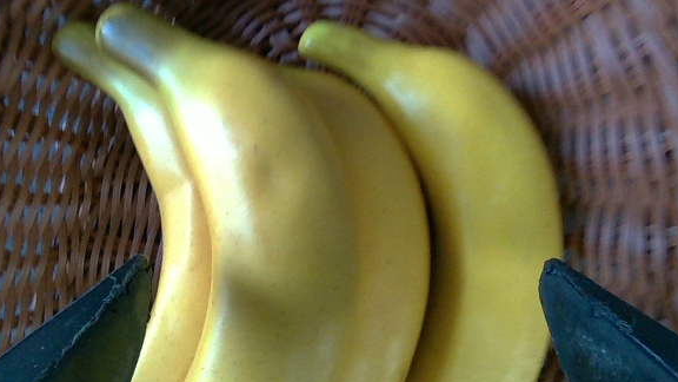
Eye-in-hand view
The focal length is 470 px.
The gripper-frame move from the fingertips to the table banana near (473, 143) is two inches to the right, zero inches up and two inches forward.
